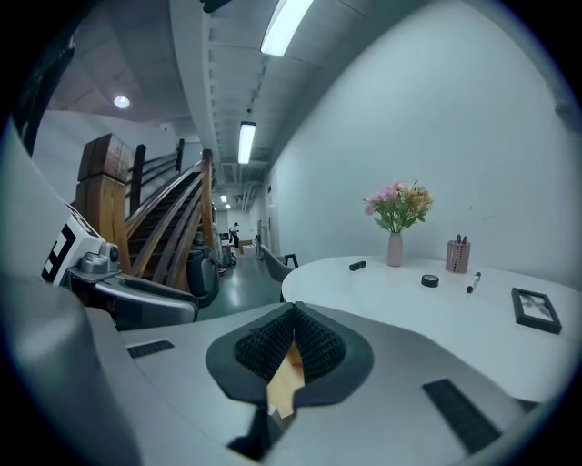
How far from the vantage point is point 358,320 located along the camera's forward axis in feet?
0.244

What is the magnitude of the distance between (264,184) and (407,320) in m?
4.022

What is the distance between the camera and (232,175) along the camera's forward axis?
3615mm

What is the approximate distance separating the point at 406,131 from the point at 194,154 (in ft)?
18.077

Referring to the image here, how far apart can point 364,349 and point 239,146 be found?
2.674 metres

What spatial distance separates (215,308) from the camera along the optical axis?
1493 mm

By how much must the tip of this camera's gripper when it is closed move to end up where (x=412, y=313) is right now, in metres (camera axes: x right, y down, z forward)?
(0.247, 0.110, 0.099)

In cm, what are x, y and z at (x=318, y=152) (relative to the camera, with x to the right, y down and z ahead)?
(24.9, -80.7, 126.3)

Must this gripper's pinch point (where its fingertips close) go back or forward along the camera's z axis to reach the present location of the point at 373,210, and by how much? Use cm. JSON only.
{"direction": "forward", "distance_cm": 36.5}

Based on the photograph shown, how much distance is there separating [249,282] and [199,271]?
1.022 metres

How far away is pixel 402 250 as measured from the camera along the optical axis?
0.464 metres

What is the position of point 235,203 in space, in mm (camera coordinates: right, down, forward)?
(-1855, -951, 4206)

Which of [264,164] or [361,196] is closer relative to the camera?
[361,196]

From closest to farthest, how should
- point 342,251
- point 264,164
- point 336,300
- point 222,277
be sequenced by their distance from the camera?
point 336,300 < point 342,251 < point 222,277 < point 264,164

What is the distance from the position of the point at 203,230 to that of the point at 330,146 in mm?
2319

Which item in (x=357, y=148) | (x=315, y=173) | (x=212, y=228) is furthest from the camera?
(x=212, y=228)

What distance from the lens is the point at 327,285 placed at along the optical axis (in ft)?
1.298

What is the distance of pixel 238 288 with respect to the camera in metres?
2.117

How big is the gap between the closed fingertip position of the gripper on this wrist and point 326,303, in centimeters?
23.9

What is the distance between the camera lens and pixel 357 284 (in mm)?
377

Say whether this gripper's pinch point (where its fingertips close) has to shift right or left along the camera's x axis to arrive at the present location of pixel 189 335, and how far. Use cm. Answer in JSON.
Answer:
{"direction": "left", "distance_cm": 4.9}

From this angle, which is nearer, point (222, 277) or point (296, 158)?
point (296, 158)

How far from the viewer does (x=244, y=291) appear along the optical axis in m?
2.011

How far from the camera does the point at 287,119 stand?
193.9cm

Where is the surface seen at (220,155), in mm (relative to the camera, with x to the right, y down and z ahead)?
(-1694, -1801, 2743)

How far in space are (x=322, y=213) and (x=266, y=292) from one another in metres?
1.446
